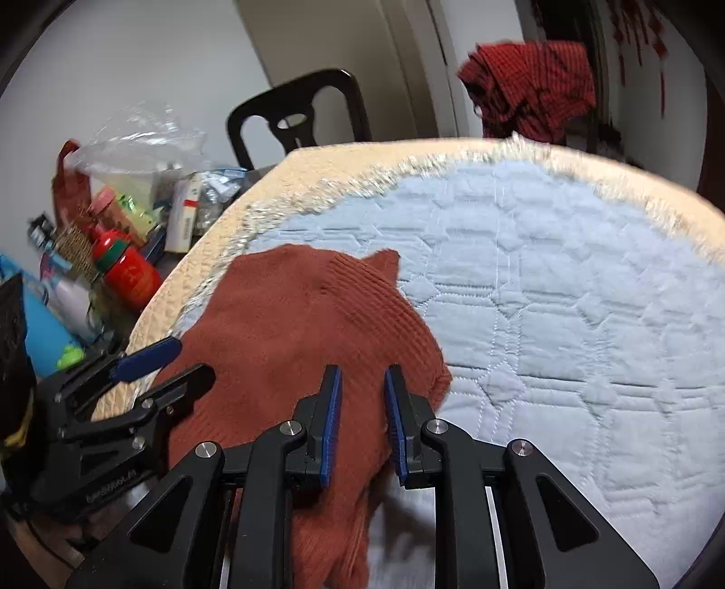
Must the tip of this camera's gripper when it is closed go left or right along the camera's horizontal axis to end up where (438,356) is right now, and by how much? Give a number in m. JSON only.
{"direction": "right", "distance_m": 0.037}

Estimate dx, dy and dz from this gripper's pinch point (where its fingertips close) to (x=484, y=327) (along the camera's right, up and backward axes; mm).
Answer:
(75, 23, -31)

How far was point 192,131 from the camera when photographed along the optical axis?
1.075ft

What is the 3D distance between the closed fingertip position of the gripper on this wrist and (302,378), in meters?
0.030

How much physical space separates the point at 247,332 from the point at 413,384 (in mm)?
105

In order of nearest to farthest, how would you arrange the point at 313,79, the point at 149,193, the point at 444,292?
1. the point at 444,292
2. the point at 149,193
3. the point at 313,79

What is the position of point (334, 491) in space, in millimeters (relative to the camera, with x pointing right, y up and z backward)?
(-10, -72, -90)

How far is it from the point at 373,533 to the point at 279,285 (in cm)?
16.4

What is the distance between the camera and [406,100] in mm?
766

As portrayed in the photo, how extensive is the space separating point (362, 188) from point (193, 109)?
0.872 meters

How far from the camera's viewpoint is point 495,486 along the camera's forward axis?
0.063 m

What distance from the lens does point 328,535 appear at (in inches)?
3.25

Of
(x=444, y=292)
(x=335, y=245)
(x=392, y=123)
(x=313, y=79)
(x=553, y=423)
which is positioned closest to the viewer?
(x=553, y=423)

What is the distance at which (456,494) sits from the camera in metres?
0.051

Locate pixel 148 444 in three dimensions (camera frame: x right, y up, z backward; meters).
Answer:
(-0.095, -0.062, -0.086)

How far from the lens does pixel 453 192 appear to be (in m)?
0.263

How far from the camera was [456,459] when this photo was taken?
0.063 m

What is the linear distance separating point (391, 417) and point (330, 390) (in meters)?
0.025

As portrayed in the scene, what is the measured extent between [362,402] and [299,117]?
789 mm

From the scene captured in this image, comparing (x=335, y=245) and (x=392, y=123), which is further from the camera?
(x=392, y=123)

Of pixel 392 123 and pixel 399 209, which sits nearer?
pixel 399 209

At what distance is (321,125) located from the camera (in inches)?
26.23

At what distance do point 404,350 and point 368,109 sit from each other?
1026 mm

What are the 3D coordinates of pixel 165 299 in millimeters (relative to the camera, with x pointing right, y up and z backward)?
(-263, 8, -311)

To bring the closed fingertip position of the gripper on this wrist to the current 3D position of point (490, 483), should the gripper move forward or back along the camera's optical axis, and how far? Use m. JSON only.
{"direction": "back", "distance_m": 0.066}

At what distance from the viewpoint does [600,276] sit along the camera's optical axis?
0.499ft

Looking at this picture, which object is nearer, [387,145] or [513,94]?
[387,145]
